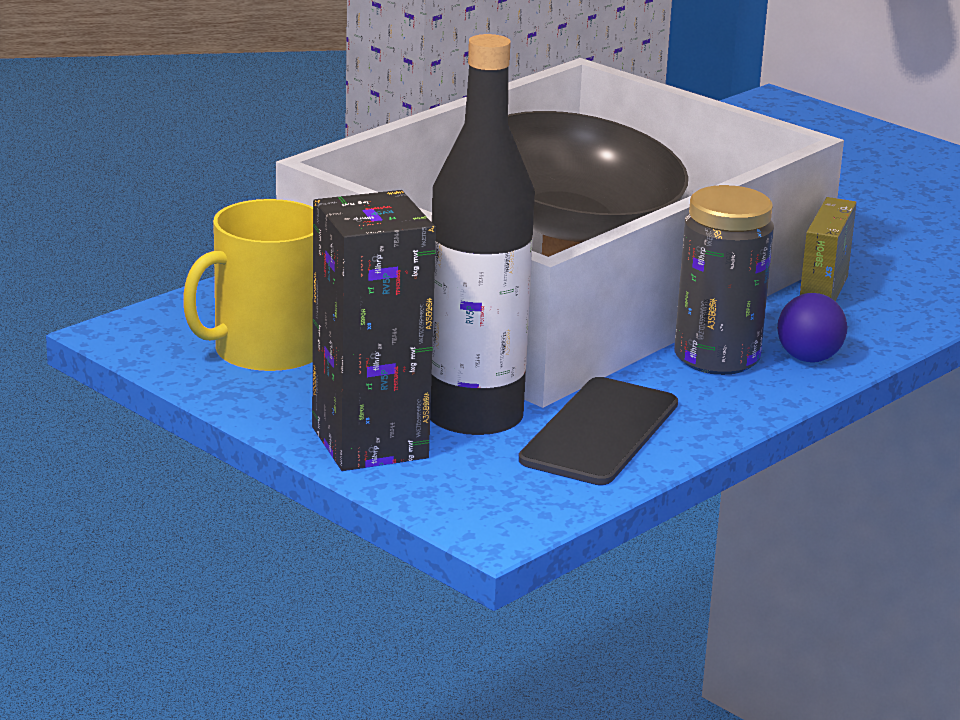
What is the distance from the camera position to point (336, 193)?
187.5cm

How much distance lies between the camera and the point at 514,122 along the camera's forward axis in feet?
6.701

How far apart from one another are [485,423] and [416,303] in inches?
5.49

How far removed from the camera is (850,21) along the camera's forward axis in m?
2.405

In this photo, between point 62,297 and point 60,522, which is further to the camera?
point 62,297

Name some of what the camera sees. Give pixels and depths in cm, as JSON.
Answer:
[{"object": "phone", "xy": [598, 431], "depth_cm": 174.1}, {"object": "bottle", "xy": [482, 259], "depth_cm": 168.2}]

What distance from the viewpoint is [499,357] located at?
1721 millimetres

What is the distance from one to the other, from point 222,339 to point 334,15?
3.292m

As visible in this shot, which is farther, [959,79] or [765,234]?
[959,79]

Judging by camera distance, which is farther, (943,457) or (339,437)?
(943,457)

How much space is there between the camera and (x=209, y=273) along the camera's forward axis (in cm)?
397.5

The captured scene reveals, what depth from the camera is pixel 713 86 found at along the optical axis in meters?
4.041

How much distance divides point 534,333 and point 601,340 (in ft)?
0.246

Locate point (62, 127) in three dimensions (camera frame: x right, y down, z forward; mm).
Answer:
(-836, -466, 4588)

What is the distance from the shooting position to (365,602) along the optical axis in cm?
304.0

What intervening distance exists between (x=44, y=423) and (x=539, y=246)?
61.92 inches

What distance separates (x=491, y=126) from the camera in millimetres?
1660

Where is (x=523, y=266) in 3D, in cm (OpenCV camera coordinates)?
(3.2, -6.9, 170.2)
